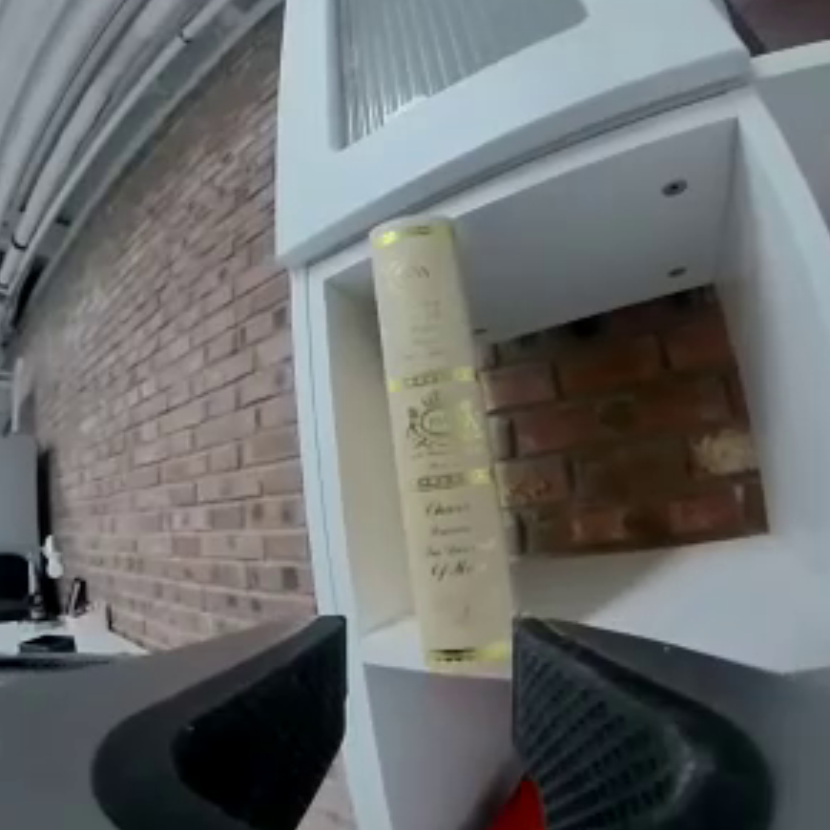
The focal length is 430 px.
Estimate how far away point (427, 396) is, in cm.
20.2
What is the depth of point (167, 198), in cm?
117.4
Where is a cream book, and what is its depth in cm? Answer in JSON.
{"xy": [439, 430], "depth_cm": 19.8}
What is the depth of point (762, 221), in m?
0.18
